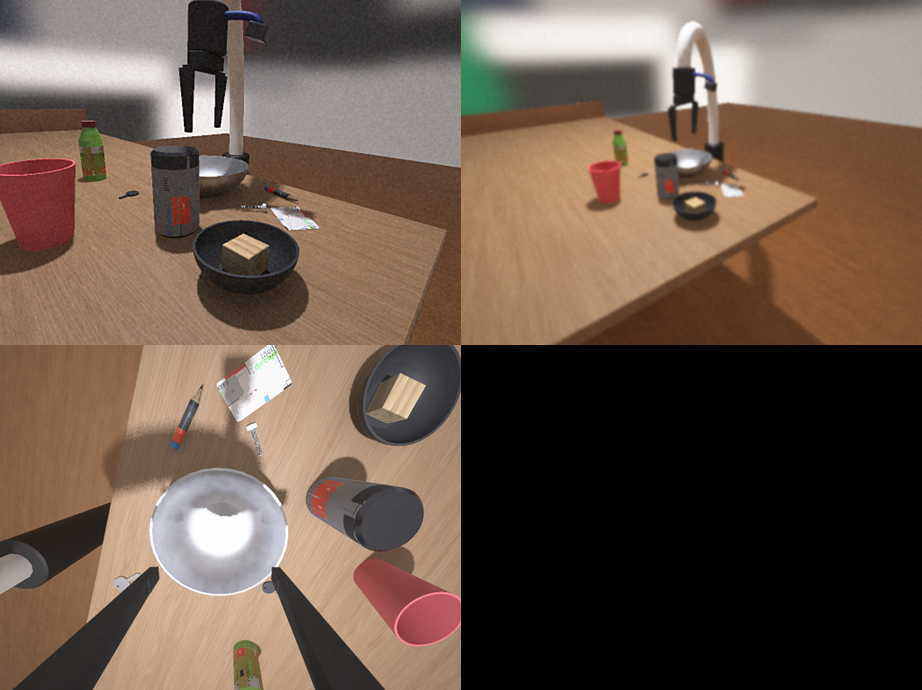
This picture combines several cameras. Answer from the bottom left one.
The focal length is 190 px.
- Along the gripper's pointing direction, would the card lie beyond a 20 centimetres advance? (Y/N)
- N
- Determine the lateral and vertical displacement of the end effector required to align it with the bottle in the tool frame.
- right by 4.5 centimetres, down by 24.3 centimetres
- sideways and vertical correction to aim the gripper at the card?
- right by 4.8 centimetres, up by 20.6 centimetres
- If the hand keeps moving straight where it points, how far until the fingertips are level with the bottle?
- about 9.0 centimetres
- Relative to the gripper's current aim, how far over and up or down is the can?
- right by 14.1 centimetres, up by 5.8 centimetres
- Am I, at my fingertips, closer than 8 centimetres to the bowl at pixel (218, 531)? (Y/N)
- N
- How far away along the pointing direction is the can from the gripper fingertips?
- about 0.6 centimetres
